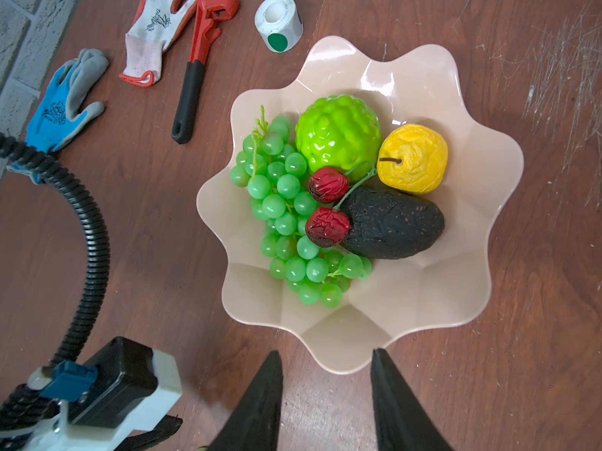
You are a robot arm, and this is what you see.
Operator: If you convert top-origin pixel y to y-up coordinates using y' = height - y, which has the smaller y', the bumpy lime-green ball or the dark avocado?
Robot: The dark avocado.
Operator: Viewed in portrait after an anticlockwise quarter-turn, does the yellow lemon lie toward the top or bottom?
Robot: Top.
